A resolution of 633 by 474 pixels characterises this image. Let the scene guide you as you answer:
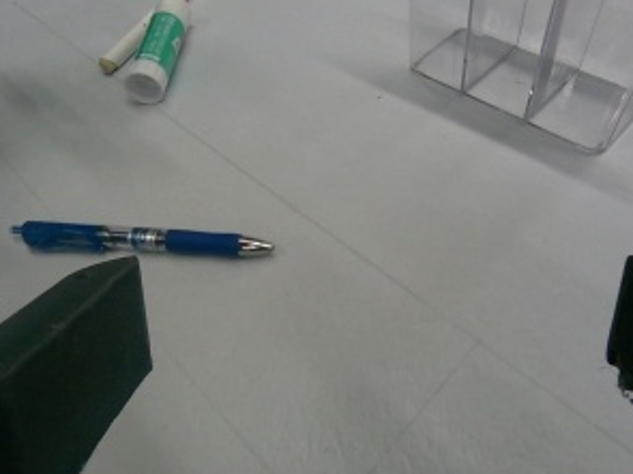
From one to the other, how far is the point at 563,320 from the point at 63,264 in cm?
24.1

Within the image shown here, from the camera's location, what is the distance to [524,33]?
0.224m

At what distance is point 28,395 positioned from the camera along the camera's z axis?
0.190 ft

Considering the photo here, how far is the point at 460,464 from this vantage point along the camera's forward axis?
163 mm

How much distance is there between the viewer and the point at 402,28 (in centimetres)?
32.5

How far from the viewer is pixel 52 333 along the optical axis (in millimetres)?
63

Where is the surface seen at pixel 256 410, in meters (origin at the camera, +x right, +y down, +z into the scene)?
(-0.024, 0.069, 0.186)

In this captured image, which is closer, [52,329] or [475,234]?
[52,329]

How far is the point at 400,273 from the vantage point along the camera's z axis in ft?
0.695

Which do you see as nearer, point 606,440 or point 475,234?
point 606,440

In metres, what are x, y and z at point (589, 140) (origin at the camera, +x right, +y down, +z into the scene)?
(0.142, -0.050, 0.236)

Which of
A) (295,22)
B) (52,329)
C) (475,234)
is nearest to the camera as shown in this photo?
(52,329)

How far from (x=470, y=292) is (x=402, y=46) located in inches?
7.48

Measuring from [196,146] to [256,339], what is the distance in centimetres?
13.6

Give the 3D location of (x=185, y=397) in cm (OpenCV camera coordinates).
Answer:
(-5.4, 6.7, 19.4)

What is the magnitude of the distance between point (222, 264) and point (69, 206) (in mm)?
108

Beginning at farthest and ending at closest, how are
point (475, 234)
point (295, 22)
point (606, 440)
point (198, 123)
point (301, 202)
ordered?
point (295, 22) → point (198, 123) → point (301, 202) → point (475, 234) → point (606, 440)

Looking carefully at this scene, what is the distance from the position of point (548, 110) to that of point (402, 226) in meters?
0.107

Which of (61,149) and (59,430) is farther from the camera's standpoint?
(61,149)

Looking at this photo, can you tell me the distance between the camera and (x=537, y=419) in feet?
0.548

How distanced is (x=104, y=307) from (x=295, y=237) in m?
0.162

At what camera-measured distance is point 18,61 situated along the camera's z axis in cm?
37.7

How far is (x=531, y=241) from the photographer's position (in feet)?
0.691
